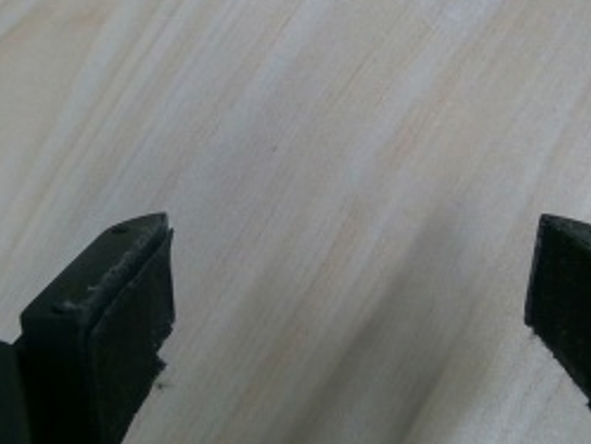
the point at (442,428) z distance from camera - 13 centimeters
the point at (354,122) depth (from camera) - 14 centimeters
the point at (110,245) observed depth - 8 centimeters
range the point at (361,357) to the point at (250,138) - 7 centimeters
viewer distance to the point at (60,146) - 15 centimeters
